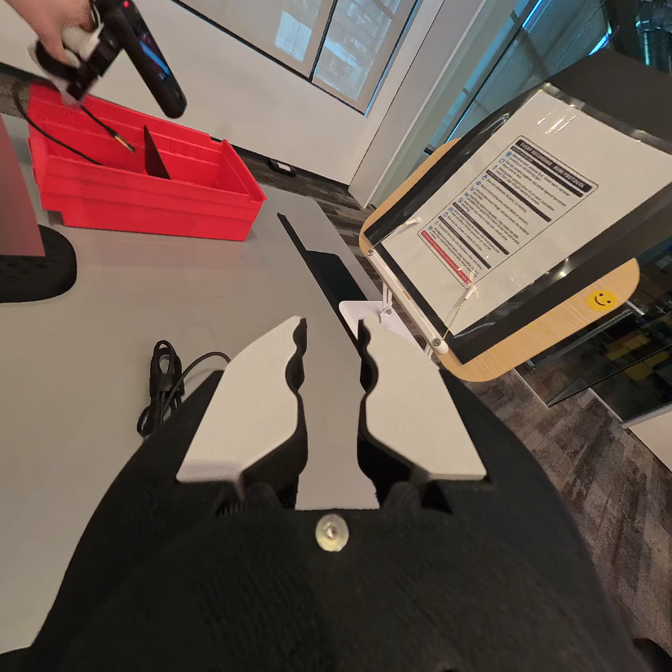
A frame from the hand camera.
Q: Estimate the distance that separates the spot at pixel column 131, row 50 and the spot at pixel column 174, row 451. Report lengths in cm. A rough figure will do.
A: 51
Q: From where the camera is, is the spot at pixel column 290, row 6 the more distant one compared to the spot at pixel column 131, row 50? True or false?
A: true
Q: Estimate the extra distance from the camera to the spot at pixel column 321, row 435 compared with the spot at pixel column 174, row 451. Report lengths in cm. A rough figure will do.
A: 31
